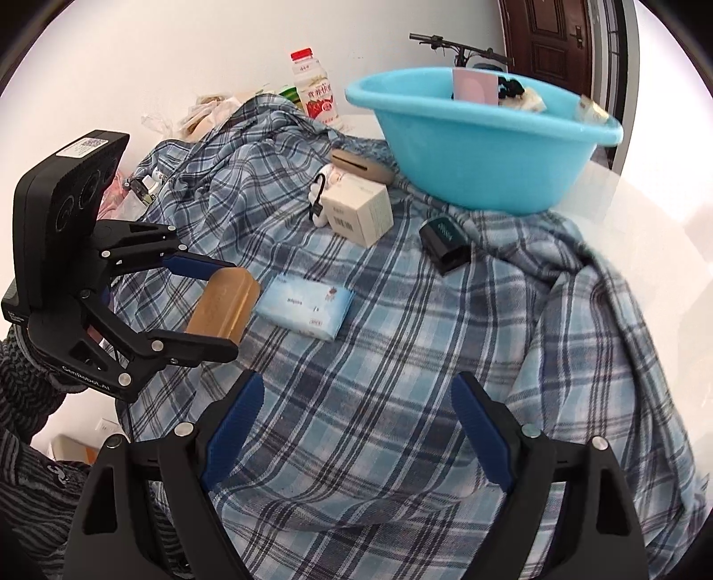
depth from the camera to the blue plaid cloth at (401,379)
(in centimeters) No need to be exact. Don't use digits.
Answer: Nineteen centimetres.
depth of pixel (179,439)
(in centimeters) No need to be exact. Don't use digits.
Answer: Six centimetres.
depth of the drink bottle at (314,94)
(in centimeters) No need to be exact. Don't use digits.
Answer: Forty centimetres.
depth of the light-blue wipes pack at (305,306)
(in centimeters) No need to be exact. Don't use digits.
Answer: Twenty-two centimetres.
